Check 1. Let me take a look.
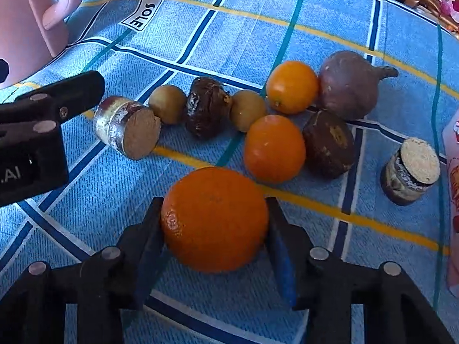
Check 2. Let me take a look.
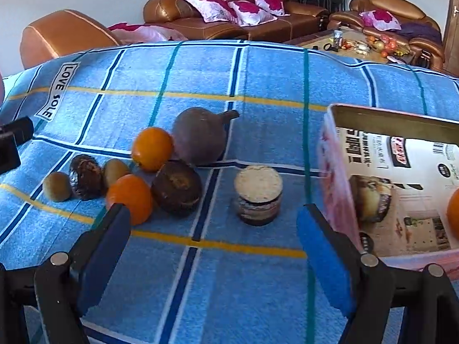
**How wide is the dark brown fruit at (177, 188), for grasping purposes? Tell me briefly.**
Probably around 1.4 in.

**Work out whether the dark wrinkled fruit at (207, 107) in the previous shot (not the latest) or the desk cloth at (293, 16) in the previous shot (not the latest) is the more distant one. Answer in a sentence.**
The desk cloth is deeper.

